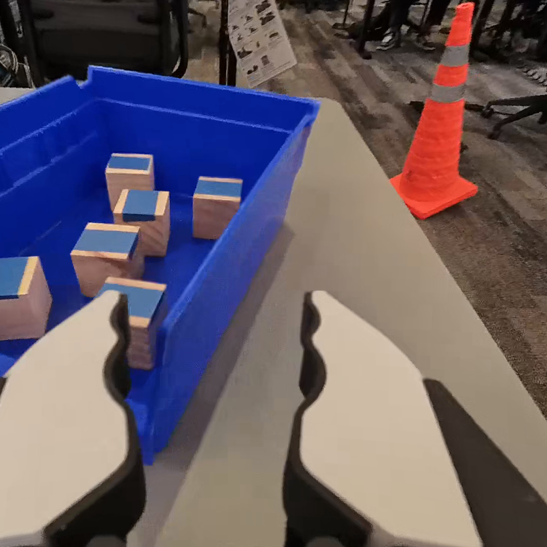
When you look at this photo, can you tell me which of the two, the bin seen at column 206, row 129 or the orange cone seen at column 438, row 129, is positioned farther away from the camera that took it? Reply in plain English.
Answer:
Of the bin seen at column 206, row 129 and the orange cone seen at column 438, row 129, the more distant from the viewpoint is the orange cone.
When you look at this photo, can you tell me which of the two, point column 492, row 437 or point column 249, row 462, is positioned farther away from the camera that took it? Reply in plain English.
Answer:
Of point column 492, row 437 and point column 249, row 462, the more distant from the viewpoint is point column 492, row 437.
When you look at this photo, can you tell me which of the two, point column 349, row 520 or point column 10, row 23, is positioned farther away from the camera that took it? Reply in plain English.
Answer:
Of point column 349, row 520 and point column 10, row 23, the more distant from the viewpoint is point column 10, row 23.
